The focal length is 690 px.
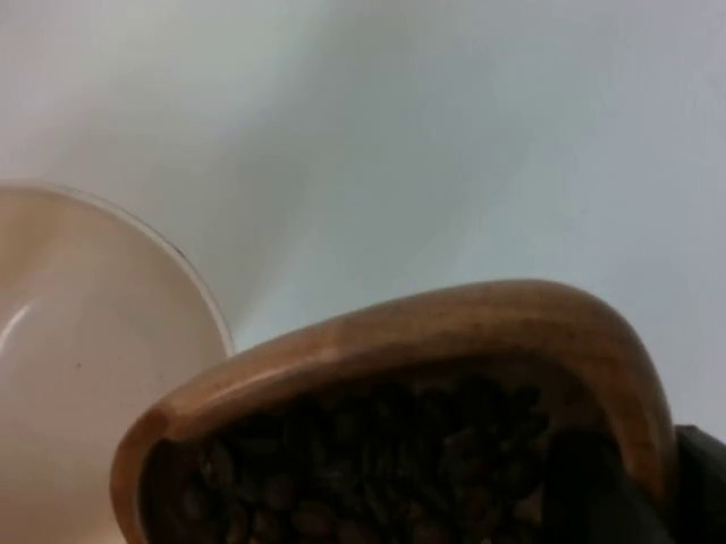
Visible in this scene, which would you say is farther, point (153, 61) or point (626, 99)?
point (626, 99)

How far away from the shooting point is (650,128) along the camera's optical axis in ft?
1.324

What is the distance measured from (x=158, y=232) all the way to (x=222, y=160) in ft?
0.167

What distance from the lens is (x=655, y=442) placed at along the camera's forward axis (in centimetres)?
11.1

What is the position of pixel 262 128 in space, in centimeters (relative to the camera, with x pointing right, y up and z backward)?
(-5.2, 8.6, -36.6)

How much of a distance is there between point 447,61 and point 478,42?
0.021 meters

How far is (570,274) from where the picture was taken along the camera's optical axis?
0.397m

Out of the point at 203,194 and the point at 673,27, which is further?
the point at 673,27

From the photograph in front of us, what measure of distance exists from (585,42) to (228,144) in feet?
0.688

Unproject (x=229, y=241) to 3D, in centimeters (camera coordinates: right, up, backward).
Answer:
(-6.9, 2.6, -36.4)

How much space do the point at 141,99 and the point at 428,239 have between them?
0.167m

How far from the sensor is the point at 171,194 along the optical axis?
35.8 cm

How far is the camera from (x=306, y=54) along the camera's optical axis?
1.212 feet

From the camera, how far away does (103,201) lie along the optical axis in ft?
1.119

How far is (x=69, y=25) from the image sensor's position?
0.349 meters

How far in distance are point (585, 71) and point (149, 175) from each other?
24.8 cm

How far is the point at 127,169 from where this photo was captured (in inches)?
13.87

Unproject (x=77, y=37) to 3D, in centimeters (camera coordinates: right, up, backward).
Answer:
(-14.2, 12.7, -34.9)

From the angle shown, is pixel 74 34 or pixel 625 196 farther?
pixel 625 196

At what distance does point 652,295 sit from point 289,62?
245 millimetres

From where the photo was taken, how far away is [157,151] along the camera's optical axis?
1.169ft
